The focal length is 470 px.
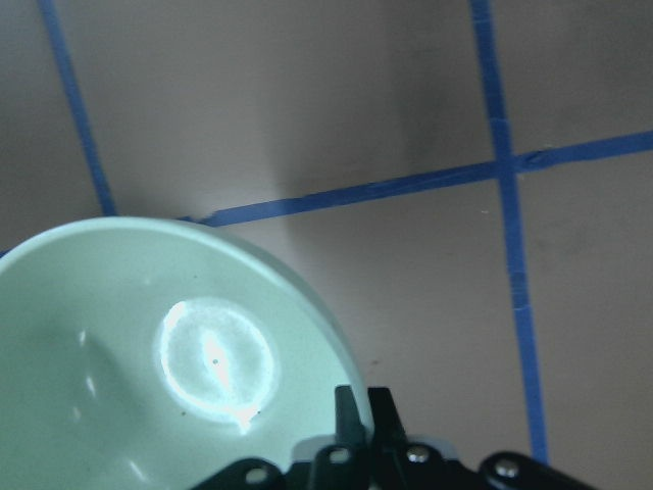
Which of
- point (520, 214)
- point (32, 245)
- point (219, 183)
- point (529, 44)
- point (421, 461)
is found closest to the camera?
point (421, 461)

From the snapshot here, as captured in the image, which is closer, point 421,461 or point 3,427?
point 421,461

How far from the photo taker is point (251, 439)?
0.191 metres

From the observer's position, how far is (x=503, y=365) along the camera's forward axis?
0.290 metres

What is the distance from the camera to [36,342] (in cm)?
16.3

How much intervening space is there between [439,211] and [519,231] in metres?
0.046

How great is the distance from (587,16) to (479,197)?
10.3 cm

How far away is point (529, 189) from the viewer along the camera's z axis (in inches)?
10.28

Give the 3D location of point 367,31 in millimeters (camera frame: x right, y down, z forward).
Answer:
(21, -114, 253)

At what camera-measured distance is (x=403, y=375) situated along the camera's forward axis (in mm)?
302

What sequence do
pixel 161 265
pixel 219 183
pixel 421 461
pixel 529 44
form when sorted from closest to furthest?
pixel 421 461, pixel 161 265, pixel 529 44, pixel 219 183

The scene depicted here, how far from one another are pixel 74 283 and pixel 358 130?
0.167 meters

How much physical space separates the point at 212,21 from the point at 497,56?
156 mm

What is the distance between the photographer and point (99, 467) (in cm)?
17.4

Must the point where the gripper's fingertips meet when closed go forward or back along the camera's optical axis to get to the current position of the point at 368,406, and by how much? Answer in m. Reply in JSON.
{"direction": "back", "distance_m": 0.024}

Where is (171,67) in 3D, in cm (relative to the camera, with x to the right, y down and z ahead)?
(-9.1, -10.2, 27.4)

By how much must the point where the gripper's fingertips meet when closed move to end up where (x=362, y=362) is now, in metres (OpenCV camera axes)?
(0.010, 0.018, 0.144)

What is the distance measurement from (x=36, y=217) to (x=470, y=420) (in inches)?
12.33

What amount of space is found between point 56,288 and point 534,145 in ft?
0.766

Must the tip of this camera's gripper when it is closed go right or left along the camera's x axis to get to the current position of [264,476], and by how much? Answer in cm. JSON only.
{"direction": "left", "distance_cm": 2.6}

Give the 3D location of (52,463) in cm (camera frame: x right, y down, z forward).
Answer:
(-9.6, 7.6, 16.4)

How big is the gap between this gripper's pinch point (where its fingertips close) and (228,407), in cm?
6.3

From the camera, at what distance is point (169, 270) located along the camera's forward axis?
0.168 m

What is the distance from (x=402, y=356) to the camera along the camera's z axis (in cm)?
29.9

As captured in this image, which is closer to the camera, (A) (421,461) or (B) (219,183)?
(A) (421,461)

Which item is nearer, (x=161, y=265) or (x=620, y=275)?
(x=161, y=265)

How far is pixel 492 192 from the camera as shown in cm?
26.5
